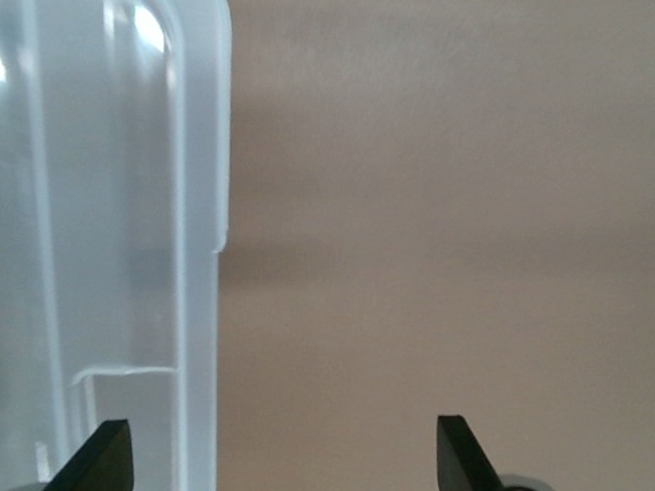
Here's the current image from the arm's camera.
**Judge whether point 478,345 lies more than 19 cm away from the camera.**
Yes.

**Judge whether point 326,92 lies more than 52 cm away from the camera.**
No.

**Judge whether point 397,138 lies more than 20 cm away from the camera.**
Yes.

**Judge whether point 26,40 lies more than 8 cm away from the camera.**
Yes.

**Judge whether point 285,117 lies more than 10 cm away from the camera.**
Yes.

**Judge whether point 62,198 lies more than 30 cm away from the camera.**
No.

